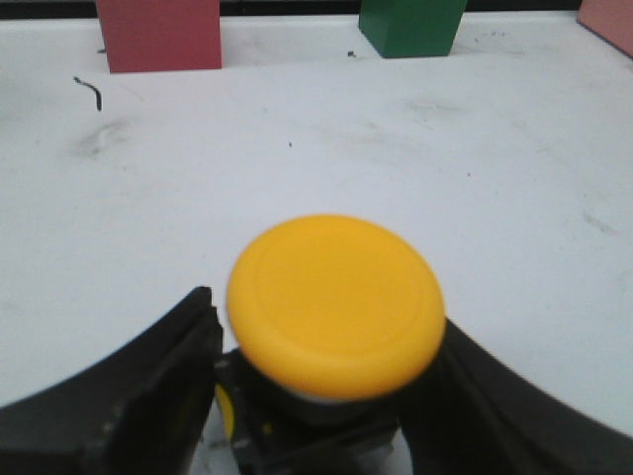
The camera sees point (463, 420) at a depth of 8.1 cm.
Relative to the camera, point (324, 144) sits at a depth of 23.9 cm.
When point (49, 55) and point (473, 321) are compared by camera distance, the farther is point (49, 55).
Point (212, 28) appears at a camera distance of 26.0 cm.
